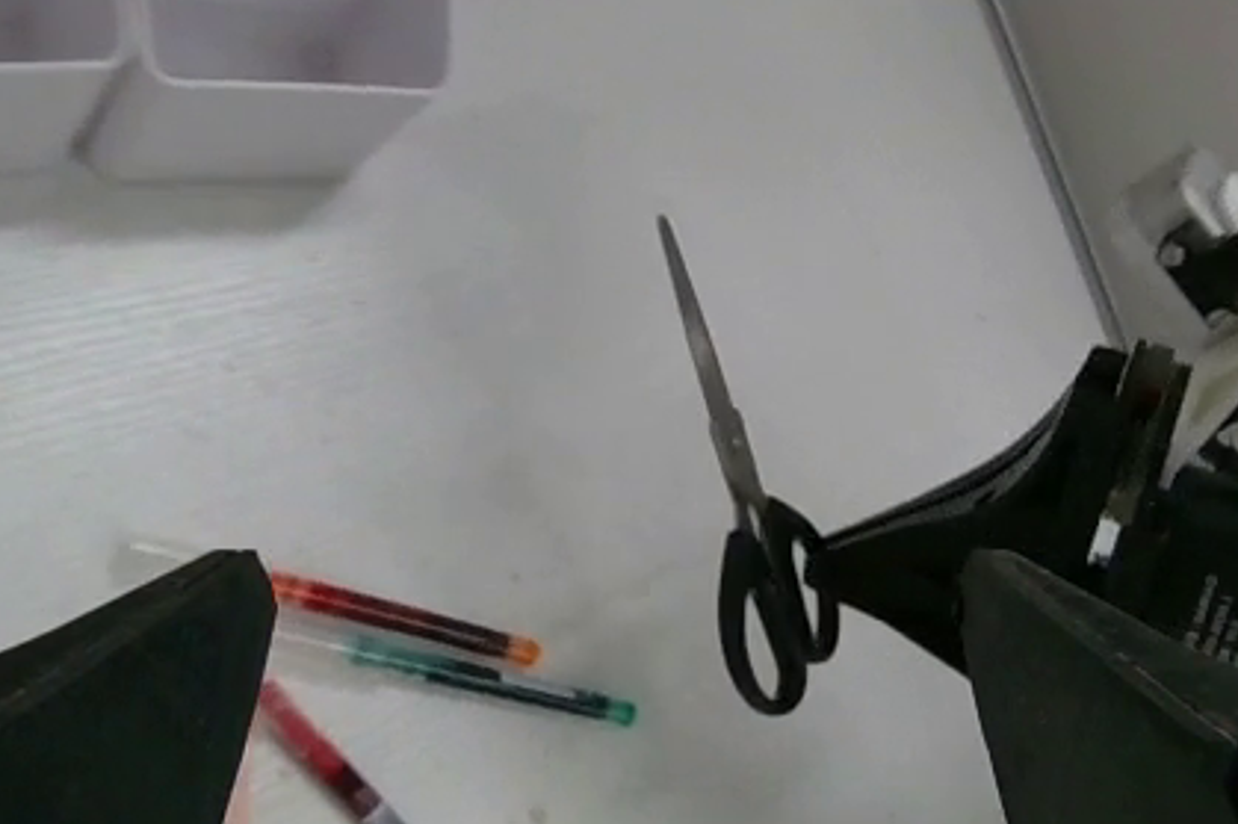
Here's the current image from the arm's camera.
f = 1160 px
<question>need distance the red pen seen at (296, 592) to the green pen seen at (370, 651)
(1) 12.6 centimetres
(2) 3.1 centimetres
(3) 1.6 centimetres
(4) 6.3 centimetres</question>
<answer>(2) 3.1 centimetres</answer>
